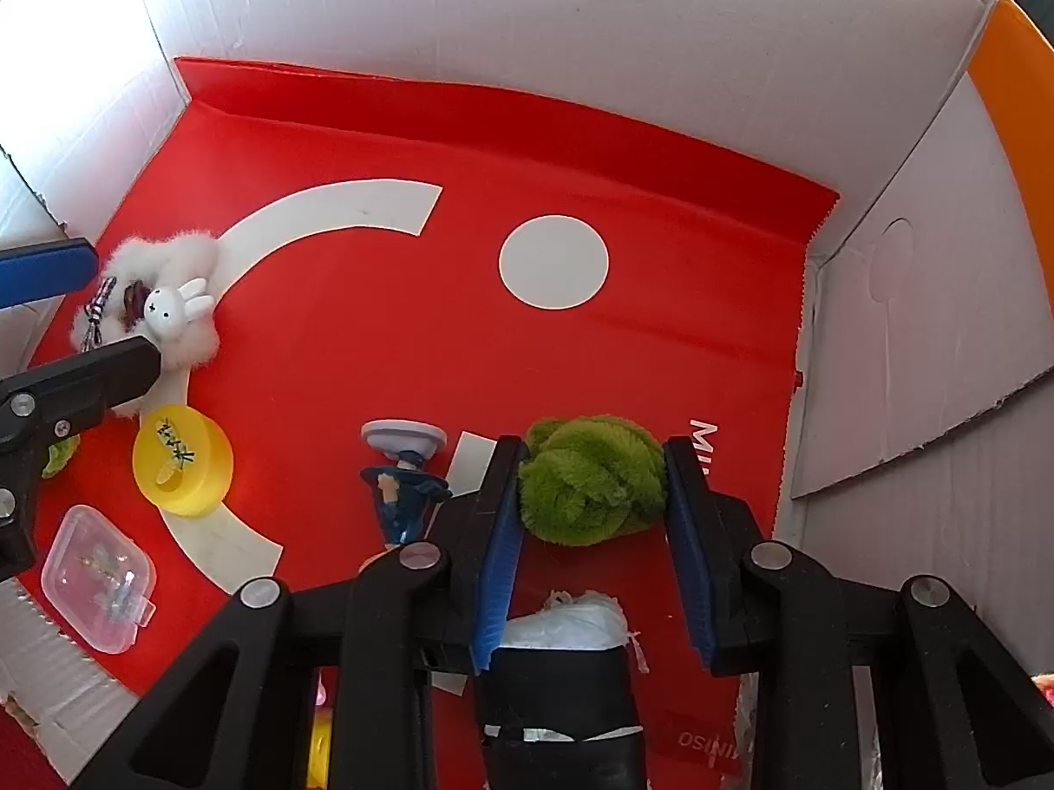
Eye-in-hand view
Question: How distant is the green fuzzy scrunchie at pixel column 596, row 474 from the blue figurine at pixel column 403, row 490? Use a full sentence.
Answer: The straight-line distance between the blue figurine at pixel column 403, row 490 and the green fuzzy scrunchie at pixel column 596, row 474 is 1.7 in.

Question: the green fuzzy scrunchie at pixel column 596, row 474 how wide
Use a full sentence.
Answer: In reality, the green fuzzy scrunchie at pixel column 596, row 474 is 1.1 in wide.

Question: Let me know the depth of the green fuzzy scrunchie at pixel column 596, row 474. Use a full sentence.
Answer: As far as I can tell, the green fuzzy scrunchie at pixel column 596, row 474 is 3.9 in from the camera.

Question: If I'm looking through this camera, how far away is the blue figurine? Use a full sentence.
Answer: The image puts the blue figurine at a depth of 4.3 in.

